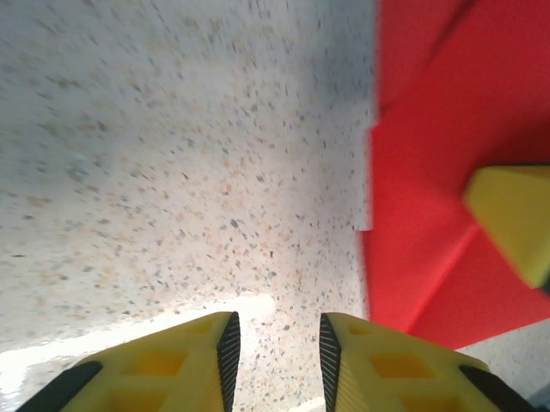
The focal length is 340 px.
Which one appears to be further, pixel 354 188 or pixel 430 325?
pixel 354 188

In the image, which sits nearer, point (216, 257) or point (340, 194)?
point (216, 257)

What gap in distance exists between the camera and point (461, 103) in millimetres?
122

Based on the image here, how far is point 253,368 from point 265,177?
0.109m

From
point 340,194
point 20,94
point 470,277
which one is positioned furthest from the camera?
point 340,194

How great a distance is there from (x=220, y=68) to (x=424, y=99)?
0.089 meters

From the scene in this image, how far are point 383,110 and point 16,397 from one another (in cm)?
18.5

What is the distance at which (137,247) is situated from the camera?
0.147 m

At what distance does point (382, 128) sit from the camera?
0.132 metres

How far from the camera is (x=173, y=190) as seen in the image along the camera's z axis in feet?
0.497

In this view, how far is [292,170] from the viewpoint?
0.182 m

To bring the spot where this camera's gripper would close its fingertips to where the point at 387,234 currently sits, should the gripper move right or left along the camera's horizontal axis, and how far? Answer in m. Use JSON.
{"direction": "right", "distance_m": 0.047}

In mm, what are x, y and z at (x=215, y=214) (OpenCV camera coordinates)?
(-29, 4, 163)

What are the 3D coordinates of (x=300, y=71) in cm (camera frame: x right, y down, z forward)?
(1.3, -7.0, 17.5)

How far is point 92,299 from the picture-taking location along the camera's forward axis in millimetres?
141

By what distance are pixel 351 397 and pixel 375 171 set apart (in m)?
0.094

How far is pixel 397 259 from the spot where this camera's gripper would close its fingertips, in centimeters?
7.6

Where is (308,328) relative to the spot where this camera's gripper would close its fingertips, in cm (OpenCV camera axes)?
(1.9, 4.2, 11.3)

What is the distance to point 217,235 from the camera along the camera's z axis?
166 millimetres

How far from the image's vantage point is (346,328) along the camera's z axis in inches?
3.04

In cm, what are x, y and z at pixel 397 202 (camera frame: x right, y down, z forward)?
(5.1, -0.1, 13.8)

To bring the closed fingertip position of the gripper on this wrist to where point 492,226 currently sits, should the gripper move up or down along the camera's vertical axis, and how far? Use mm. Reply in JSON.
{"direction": "up", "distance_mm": 27}

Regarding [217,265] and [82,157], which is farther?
[217,265]

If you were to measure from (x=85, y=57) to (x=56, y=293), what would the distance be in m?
0.094

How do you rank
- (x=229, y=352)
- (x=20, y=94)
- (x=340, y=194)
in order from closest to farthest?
(x=229, y=352) < (x=20, y=94) < (x=340, y=194)

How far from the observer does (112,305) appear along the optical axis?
0.477 ft
